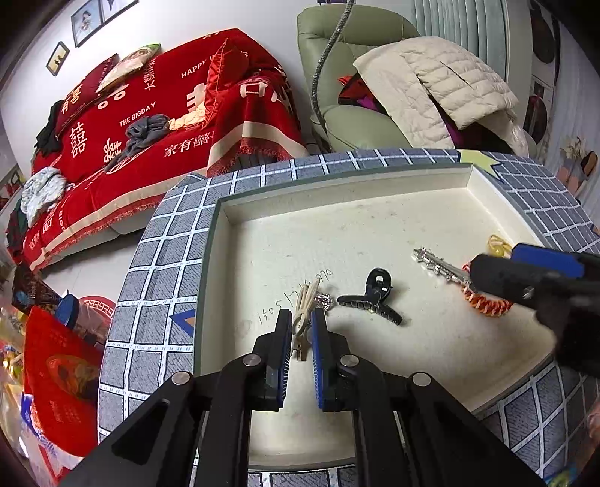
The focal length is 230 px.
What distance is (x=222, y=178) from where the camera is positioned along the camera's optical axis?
0.294 metres

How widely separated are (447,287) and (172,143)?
40.18 inches

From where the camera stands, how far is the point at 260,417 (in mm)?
114

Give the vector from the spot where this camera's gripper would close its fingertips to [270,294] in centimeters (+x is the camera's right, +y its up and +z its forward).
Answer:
(-2.3, 0.7, 3.9)

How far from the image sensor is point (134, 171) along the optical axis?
744 millimetres

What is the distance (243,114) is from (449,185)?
659mm

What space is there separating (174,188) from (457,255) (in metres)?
0.382

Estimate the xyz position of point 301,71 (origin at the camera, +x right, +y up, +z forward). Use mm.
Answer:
(-9, 1143, 1093)

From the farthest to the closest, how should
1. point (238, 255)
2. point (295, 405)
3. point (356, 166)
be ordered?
point (356, 166), point (238, 255), point (295, 405)

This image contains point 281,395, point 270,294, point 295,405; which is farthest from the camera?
point 270,294

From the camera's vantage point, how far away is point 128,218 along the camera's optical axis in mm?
883

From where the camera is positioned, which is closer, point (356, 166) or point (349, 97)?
point (356, 166)

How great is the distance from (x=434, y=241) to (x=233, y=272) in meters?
0.176

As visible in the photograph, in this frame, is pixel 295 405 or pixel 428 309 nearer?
pixel 295 405

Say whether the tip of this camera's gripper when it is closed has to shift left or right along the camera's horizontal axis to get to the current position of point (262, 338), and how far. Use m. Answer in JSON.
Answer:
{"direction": "left", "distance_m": 0.018}

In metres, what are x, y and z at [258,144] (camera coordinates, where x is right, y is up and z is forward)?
(-0.147, 0.368, 0.690)

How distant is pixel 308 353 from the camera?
137mm

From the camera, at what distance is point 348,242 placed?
0.629 ft

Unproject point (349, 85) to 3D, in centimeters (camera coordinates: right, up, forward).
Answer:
(18.0, 65.7, 69.9)

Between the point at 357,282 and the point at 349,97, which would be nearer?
the point at 357,282

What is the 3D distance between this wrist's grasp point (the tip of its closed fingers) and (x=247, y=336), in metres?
0.047

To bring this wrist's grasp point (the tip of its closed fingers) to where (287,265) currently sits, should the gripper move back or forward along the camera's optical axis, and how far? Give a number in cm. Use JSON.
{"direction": "forward", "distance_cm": 5.5}

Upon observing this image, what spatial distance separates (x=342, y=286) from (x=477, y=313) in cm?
10.8

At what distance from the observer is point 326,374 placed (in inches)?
2.95

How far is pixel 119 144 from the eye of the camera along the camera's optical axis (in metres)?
1.010

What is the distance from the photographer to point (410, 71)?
1.365 ft

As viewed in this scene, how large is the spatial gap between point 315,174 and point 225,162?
560 millimetres
